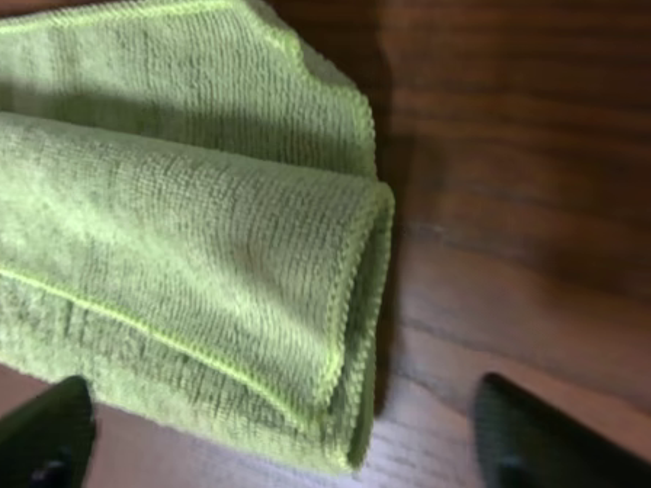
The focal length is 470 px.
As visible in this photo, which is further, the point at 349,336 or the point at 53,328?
the point at 53,328

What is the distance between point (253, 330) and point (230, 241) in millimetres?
30

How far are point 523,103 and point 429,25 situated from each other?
2.9cm

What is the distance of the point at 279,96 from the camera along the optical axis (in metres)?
0.13

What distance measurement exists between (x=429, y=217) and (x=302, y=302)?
0.131 feet

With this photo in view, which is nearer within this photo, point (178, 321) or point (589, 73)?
point (589, 73)

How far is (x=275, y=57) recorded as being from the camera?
12.2 centimetres

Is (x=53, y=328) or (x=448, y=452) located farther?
(x=53, y=328)

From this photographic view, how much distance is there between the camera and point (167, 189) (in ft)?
0.39

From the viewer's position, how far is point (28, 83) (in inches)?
6.10

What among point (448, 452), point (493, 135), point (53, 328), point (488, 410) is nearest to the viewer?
point (488, 410)

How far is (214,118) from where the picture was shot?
136mm

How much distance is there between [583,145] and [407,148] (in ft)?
0.12

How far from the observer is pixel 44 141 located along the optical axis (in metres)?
0.13

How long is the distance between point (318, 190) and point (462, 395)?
0.226 ft

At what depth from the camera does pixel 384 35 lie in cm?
11.7

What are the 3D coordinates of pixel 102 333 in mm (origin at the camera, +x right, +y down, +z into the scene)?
(-76, 30, 153)

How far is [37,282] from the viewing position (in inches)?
6.15

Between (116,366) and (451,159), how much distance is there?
0.393 ft

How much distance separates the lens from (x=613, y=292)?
11.5 centimetres

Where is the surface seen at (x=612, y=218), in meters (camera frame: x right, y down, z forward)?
(0.063, -0.006, 0.111)

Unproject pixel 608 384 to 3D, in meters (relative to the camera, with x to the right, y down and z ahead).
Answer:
(0.067, 0.033, 0.119)

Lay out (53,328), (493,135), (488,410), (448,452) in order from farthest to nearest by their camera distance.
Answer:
(53,328)
(448,452)
(493,135)
(488,410)
